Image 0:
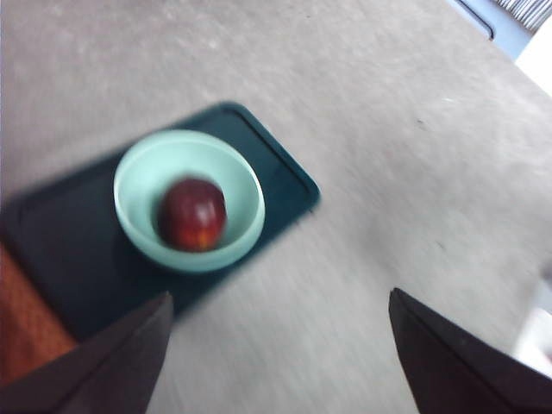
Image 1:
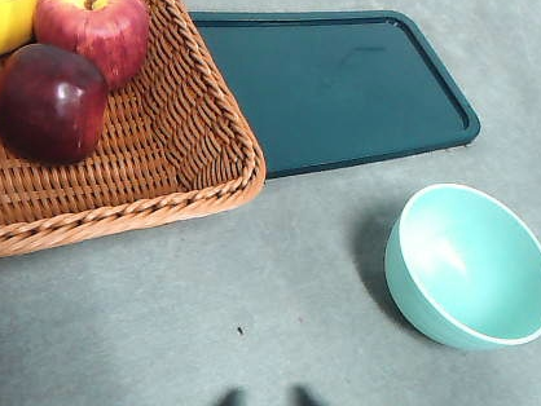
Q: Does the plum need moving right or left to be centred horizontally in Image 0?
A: right
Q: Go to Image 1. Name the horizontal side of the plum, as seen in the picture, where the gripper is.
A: right
